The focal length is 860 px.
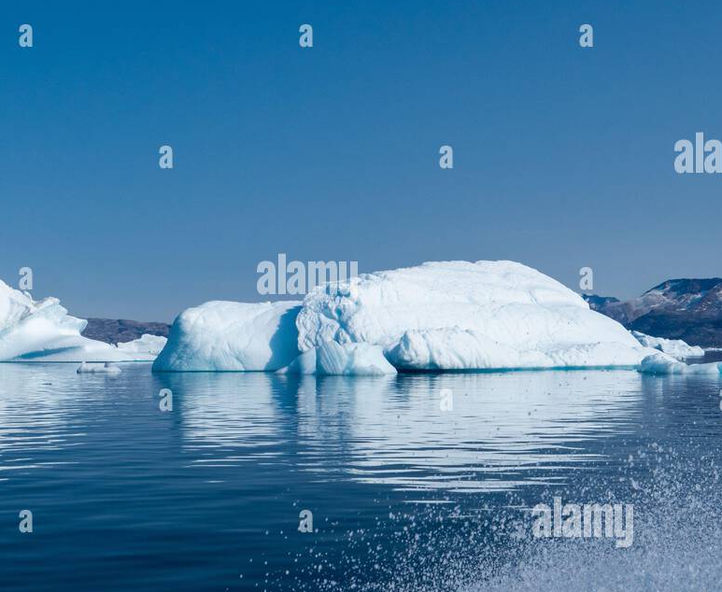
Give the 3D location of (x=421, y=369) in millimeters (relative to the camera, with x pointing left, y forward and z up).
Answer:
(-3695, 53218, -4548)

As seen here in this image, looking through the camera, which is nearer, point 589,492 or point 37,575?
point 37,575

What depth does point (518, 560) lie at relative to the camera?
324 inches

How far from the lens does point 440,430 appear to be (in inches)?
820

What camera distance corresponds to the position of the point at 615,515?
10.4 m

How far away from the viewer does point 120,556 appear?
8.36 metres

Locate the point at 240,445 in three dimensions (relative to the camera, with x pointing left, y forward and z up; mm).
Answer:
(2530, 17830, -3149)

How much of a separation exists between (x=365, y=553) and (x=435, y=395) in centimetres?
2460

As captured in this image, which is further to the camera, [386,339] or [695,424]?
[386,339]

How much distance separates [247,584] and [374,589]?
44.9 inches

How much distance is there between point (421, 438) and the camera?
1917 cm

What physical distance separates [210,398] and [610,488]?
22.0 meters

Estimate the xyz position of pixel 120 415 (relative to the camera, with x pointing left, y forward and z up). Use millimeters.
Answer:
(7195, 25306, -3604)

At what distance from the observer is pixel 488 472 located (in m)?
14.3

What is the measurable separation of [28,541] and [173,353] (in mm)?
47573

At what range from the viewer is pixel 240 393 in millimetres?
35051

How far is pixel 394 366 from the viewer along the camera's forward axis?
173ft

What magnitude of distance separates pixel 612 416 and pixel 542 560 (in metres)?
17.7

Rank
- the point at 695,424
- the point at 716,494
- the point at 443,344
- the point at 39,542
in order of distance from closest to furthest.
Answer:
the point at 39,542
the point at 716,494
the point at 695,424
the point at 443,344

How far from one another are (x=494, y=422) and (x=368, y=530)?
1369 centimetres

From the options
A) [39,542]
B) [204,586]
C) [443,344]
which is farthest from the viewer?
[443,344]

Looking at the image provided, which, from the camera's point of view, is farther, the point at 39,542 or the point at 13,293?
the point at 13,293

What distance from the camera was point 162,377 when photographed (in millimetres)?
51703
